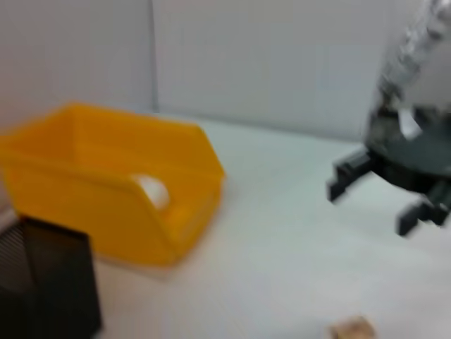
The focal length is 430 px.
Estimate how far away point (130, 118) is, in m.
0.51
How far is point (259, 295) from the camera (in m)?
0.43
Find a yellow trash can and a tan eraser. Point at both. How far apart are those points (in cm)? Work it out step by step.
Yellow trash can: pixel (99, 176), depth ≈ 39.7 cm
Tan eraser: pixel (353, 328), depth ≈ 38.1 cm
Offset across the image ≈ 26.4 cm
Depth offset = 39.7 - 38.1 = 1.6 cm
Distance = √(offset across the image² + depth offset²) = √(26.4² + 1.6²) = 26.4 cm
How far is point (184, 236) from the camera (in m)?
0.43
